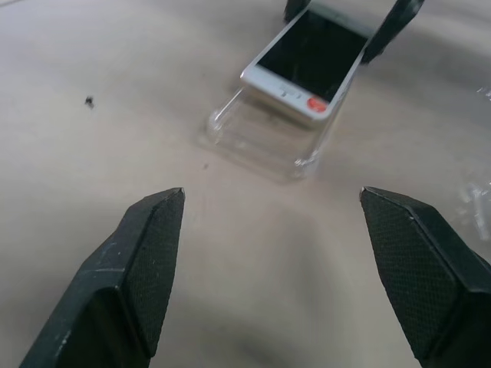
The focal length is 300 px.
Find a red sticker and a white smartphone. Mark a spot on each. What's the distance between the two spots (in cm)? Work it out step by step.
Red sticker: pixel (317, 105), depth ≈ 17.3 cm
White smartphone: pixel (302, 84), depth ≈ 18.1 cm
Difference in the image plane ≈ 1.6 cm
Depth difference = 18.1 - 17.3 = 0.8 cm
Straight-line distance = √(difference in the image plane² + depth difference²) = √(1.6² + 0.8²) = 1.8 cm
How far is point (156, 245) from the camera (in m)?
0.073
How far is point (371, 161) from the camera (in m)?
0.169
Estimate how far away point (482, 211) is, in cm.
15.7
